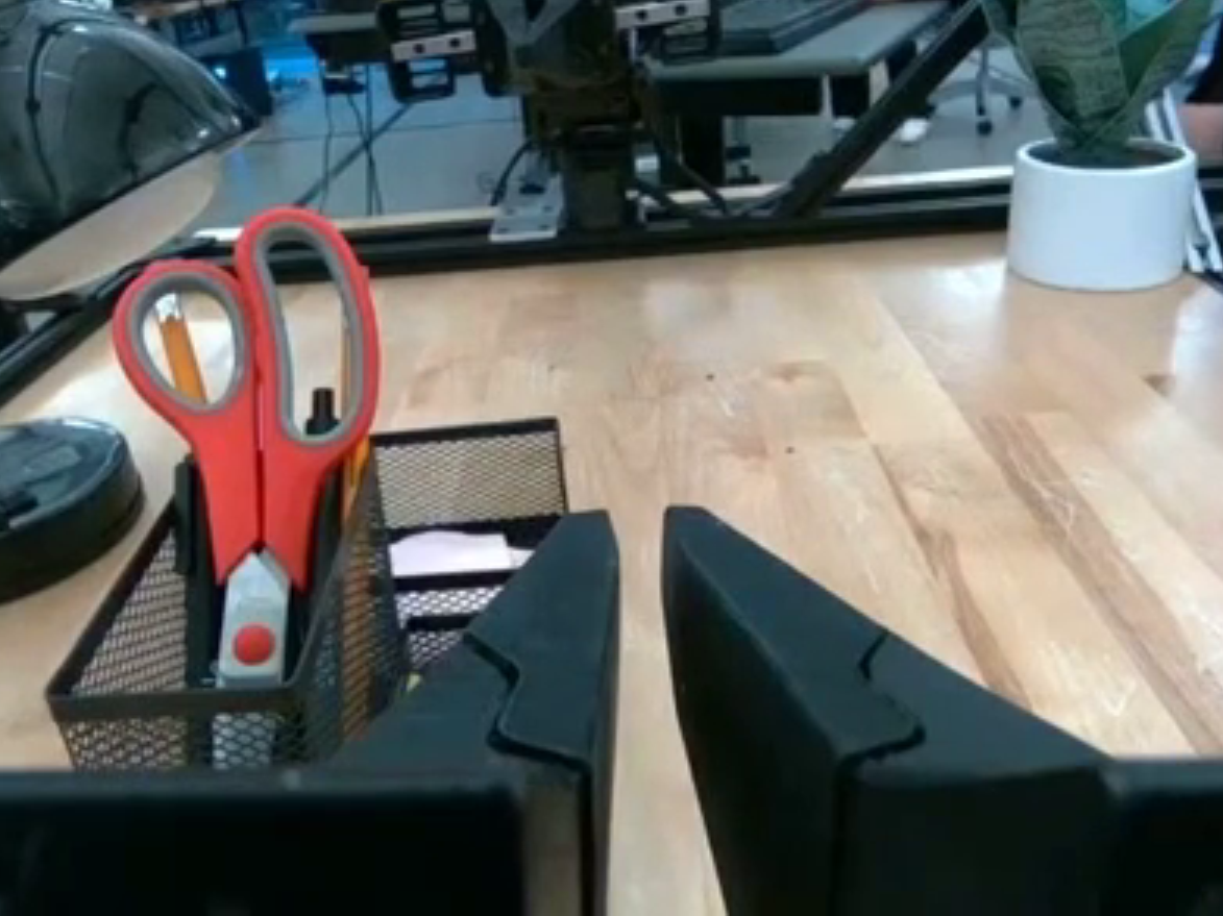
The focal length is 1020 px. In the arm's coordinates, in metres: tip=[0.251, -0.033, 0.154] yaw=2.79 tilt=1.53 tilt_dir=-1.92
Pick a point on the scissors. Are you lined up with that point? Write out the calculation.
Scissors: at (270, 461)
Going straight down, the gripper lands: below the picture
Error right in the picture ≈ -0.084 m
Error up in the picture ≈ 0.139 m
Picture right, in the arm's axes = (cos(yaw), sin(yaw)) = (cos(2.79), sin(2.79)) = (-0.939, 0.344)
Picture up, in the arm's axes = (-sin(yaw), cos(yaw)) = (-0.344, -0.939)
Move = error right × picture right + error up × picture up = -0.084 × (-0.939, 0.344) + 0.139 × (-0.344, -0.939) = (0.031, -0.159) m
Target = tip + move = (0.251, -0.033) + (0.031, -0.159) = (0.282, -0.192) m
Length of the move = √(0.031² + (-0.159)²) = 0.162 m
Lined up (within 0.02 m)? 0.162 ≥ 0.02, so no
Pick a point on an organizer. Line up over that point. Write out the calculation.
Organizer: at (473, 479)
Going straight down, the gripper lands: below the picture
Error right in the picture ≈ -0.048 m
Error up in the picture ≈ 0.283 m
Picture right, in the arm's axes = (cos(yaw), sin(yaw)) = (cos(2.79), sin(2.79)) = (-0.939, 0.344)
Picture up, in the arm's axes = (-sin(yaw), cos(yaw)) = (-0.344, -0.939)
Move = error right × picture right + error up × picture up = -0.048 × (-0.939, 0.344) + 0.283 × (-0.344, -0.939) = (-0.052, -0.282) m
Target = tip + move = (0.251, -0.033) + (-0.052, -0.282) = (0.199, -0.315) m
Length of the move = √((-0.052)² + (-0.282)²) = 0.287 m
Lined up already (within 0.02 m)? 0.287 ≥ 0.02, so no
